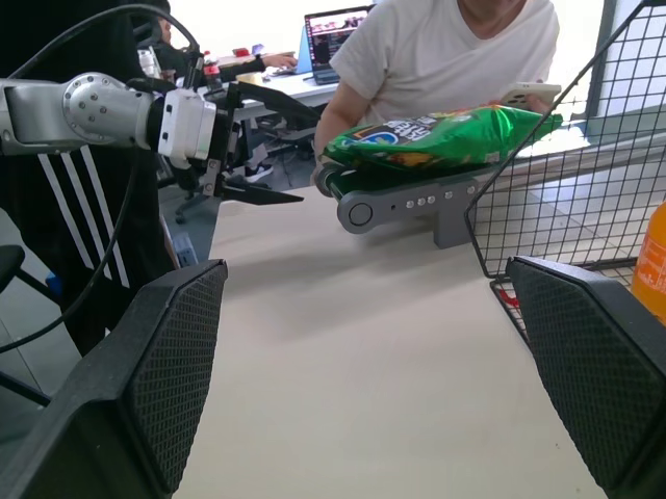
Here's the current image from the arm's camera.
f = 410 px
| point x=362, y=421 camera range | 250 mm. |
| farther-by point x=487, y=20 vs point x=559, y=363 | 743 mm. |
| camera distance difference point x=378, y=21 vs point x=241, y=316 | 475 mm. |
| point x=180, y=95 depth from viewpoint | 308 mm. |
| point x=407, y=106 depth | 882 mm. |
